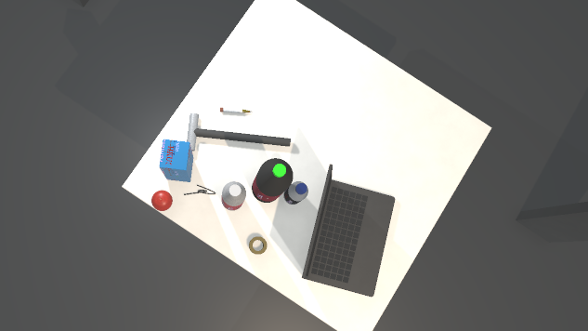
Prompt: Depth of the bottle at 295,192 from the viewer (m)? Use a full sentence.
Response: In this image, the depth of the bottle at 295,192 is roughly 1.33m.

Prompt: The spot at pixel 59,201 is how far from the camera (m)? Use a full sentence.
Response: By my estimate, the spot at pixel 59,201 is 2.22m from the camera.

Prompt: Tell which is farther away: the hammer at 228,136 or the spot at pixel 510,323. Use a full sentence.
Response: When the hammer at 228,136 and the spot at pixel 510,323 are compared by camera distance, the farther is the spot at pixel 510,323.

